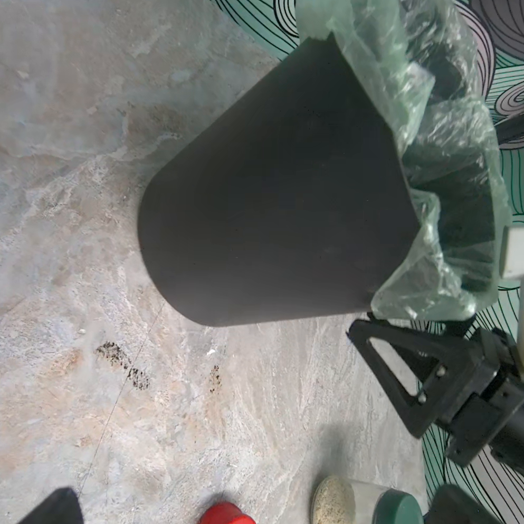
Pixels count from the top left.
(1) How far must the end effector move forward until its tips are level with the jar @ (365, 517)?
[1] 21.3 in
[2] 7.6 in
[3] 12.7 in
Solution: 2
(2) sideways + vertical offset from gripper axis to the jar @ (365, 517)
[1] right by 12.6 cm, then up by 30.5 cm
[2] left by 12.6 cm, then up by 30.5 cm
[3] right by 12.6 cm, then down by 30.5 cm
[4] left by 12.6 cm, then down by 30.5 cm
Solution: 3
